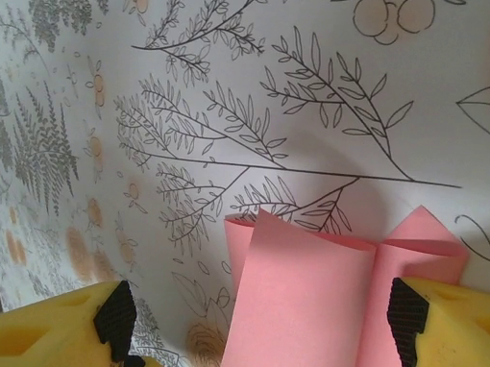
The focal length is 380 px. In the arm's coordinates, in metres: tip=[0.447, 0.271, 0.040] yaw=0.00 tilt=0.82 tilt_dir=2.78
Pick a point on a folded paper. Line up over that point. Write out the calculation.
Folded paper: pixel (308, 307)
Going straight down, the gripper lands at: (285, 283)
Gap right in the picture ~ 0.006 m
Gap up in the picture ~ -0.006 m
Picture right, in the arm's axes = (cos(yaw), sin(yaw)) = (cos(0.00), sin(0.00)) = (1.000, 0.000)
Picture up, in the arm's axes = (-sin(yaw), cos(yaw)) = (0.000, 1.000)
Move = gap right * picture right + gap up * picture up = 0.006 * (1.000, 0.000) + (-0.006) * (0.000, 1.000) = (0.006, -0.006) m
Goal = tip + move = (0.447, 0.271) + (0.006, -0.006) = (0.453, 0.265) m
Distance to move = sqrt(0.006**2 + (-0.006)**2) = 0.008 m
Lined up before moving (within 0.02 m)? 0.008 < 0.02, so yes
